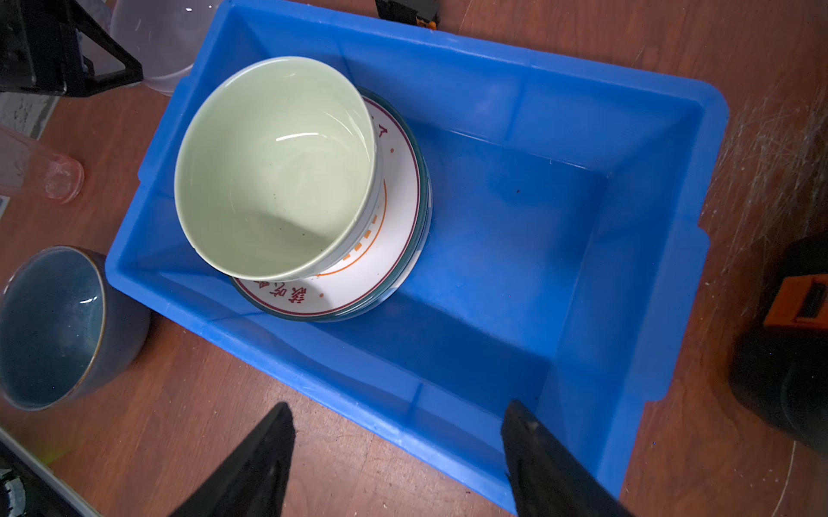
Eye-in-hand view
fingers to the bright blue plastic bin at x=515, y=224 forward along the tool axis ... 18 cm
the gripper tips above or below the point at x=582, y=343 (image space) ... below
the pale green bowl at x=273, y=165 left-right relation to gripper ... left
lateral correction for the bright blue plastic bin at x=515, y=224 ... right
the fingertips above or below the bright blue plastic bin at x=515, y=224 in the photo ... below
